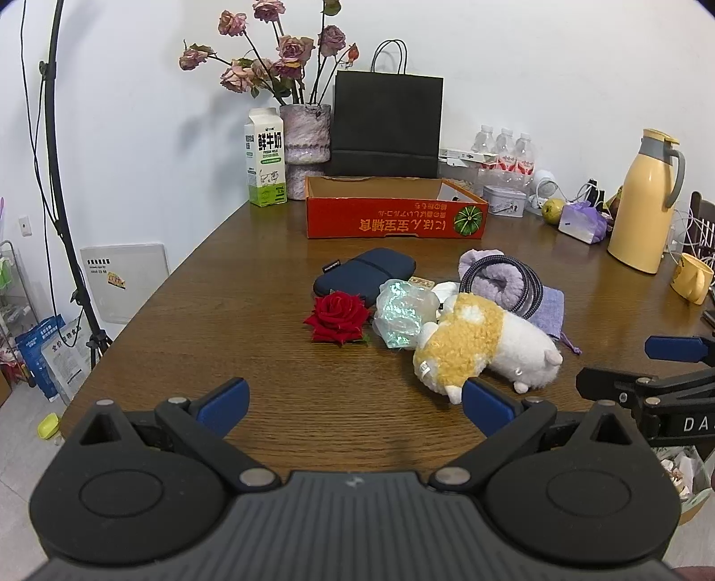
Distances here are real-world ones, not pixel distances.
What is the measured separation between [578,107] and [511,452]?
109.4 cm

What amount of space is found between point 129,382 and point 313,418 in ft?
0.574

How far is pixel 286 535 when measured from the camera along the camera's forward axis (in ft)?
0.141

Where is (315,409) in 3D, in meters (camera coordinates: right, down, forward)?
(-0.030, 0.084, 0.243)

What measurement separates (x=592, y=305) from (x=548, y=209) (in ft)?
1.454

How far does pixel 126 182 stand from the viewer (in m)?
0.837

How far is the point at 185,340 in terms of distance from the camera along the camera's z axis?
1.001 feet

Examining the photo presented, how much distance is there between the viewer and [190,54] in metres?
0.514

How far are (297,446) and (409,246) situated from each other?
391 mm

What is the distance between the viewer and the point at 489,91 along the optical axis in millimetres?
727

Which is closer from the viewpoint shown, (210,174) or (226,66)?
(226,66)

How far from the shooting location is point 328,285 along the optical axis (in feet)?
1.171

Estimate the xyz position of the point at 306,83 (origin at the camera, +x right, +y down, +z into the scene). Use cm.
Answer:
(-12.7, -55.5, 72.8)

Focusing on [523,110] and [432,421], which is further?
[523,110]

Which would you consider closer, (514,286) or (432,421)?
(432,421)

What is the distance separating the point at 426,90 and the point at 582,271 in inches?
20.14

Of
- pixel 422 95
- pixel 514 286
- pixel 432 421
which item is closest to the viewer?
pixel 432 421

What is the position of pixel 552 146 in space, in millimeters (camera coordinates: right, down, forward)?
(582, -448, 788)

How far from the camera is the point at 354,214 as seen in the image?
0.531 m

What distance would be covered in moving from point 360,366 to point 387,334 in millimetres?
37

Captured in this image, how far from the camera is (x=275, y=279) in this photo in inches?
16.60

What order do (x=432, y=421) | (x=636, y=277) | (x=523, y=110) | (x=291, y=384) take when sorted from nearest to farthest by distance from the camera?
(x=432, y=421) → (x=291, y=384) → (x=636, y=277) → (x=523, y=110)

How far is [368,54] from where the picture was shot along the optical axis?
2.267ft
